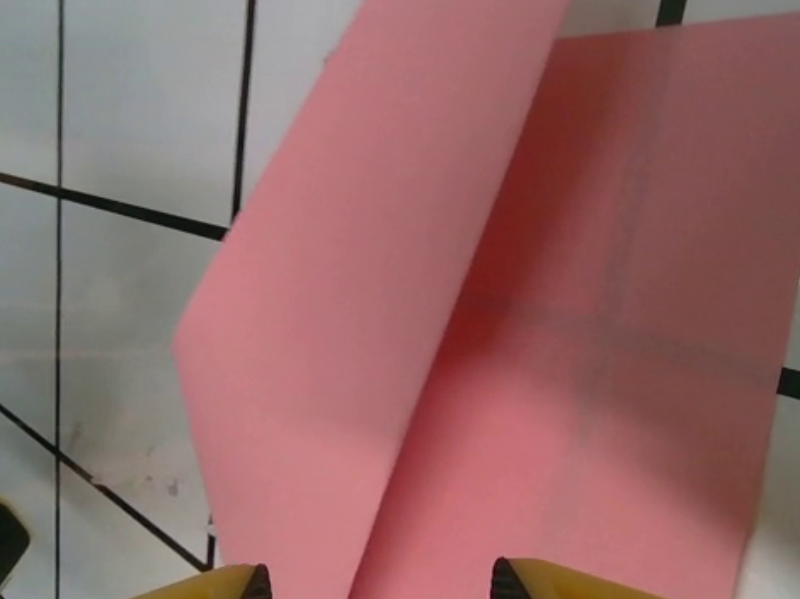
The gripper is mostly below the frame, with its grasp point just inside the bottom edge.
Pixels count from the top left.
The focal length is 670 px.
Q1. Operator question: how far should I jog the arm left/right and up/down to center on the plane at (540, 325)?
A1. Move 2.9 cm to the right and 2.2 cm up to align with the plane at (540, 325).

Q2. Would the gripper still be short of the plane at (540, 325) after advancing 2.5 cm in the direction it points?
A2. yes

